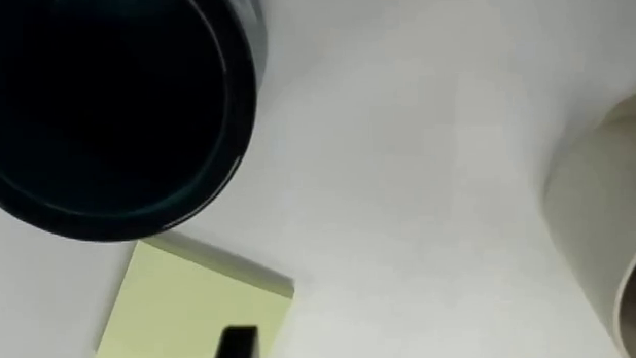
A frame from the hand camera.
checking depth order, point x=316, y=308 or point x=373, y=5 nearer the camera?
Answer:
Point x=373, y=5.
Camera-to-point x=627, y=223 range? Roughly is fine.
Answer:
Approximately 10 inches.
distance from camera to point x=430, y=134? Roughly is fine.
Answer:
Approximately 13 inches.
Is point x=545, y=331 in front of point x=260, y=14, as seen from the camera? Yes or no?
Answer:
No.
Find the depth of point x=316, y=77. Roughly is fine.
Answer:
Approximately 13 inches.
